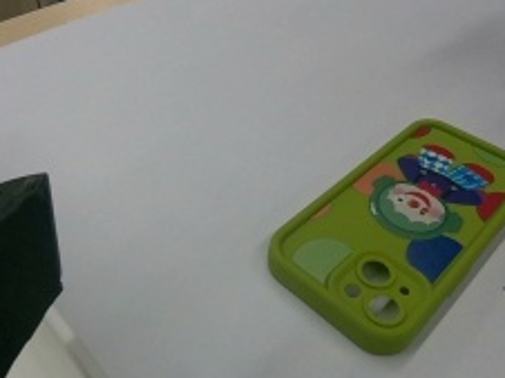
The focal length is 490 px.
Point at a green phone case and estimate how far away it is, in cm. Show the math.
Pixel: (376, 251)
Edge pixels: (347, 175), (465, 274)
Size in pixels = √((465 - 347)² + (274 - 175)²) = 154 px
Real size ≈ 7.5 cm
Depth = focal length · real size / size in pixels = 490 · 7.5 / 154 = 23.9 cm
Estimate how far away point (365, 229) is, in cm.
23.6
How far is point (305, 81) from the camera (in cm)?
36.3
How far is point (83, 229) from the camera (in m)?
0.247
